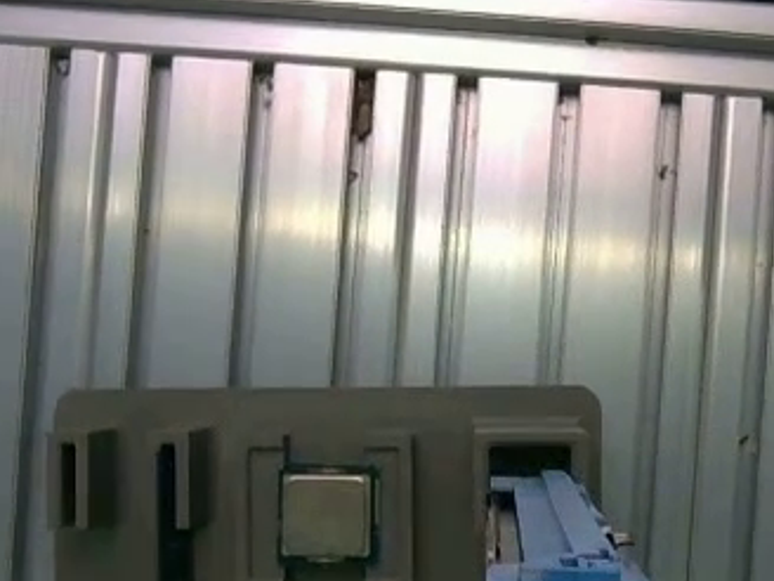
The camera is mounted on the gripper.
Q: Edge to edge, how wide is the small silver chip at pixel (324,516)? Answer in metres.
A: 0.033 m
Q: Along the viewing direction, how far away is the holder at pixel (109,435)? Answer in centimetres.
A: 34.6 cm from the camera.
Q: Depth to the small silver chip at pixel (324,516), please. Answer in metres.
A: 0.341 m from the camera.
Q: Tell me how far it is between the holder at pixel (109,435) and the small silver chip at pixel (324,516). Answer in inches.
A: Around 3.4 in, point to point.
